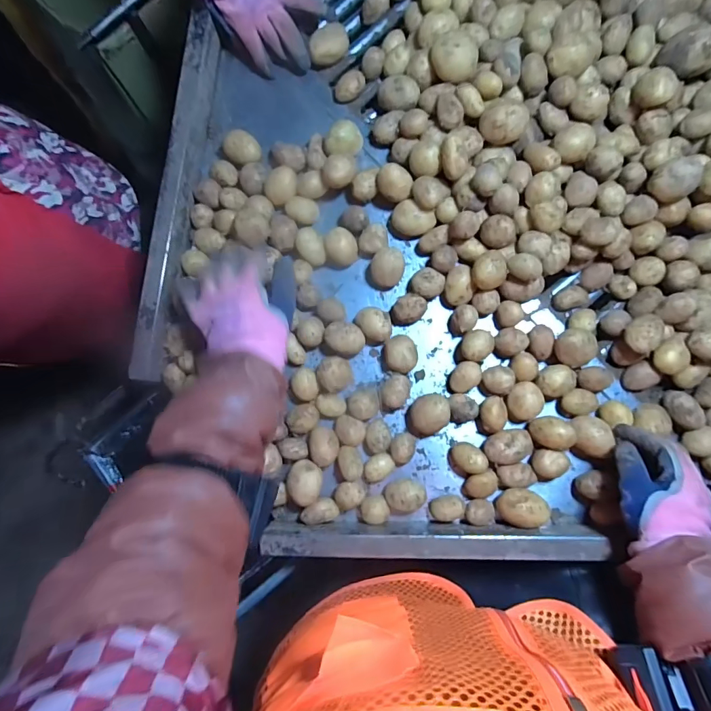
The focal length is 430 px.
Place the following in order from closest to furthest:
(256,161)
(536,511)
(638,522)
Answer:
(638,522) → (536,511) → (256,161)

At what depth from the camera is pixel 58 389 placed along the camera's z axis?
1.19 m

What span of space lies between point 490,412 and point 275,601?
0.83 m

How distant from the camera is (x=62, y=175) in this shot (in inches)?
22.39

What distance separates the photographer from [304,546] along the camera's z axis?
18.88 inches

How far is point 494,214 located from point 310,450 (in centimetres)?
36.1

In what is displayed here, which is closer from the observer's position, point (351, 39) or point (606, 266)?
point (606, 266)

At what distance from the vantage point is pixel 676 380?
1.635 ft

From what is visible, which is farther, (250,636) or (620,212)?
(250,636)

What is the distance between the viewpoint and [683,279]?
1.600 feet

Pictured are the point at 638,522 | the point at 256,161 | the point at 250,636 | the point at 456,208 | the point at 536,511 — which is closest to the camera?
the point at 638,522

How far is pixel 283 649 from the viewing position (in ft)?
1.49

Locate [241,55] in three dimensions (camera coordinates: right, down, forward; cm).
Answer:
(-16.2, -42.4, 60.1)

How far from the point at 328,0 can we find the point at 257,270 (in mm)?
445

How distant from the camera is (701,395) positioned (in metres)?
0.49

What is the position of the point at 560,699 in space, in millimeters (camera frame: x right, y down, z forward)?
(108, 182, 225)

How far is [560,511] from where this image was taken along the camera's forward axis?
0.51 metres

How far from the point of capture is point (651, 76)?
47.5 cm

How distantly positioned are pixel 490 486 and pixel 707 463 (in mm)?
244

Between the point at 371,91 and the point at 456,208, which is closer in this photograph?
the point at 456,208

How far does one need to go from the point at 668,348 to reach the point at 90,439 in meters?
0.74

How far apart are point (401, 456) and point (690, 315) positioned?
355 mm

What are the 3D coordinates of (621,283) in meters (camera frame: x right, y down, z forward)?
(0.320, -0.086, 0.511)
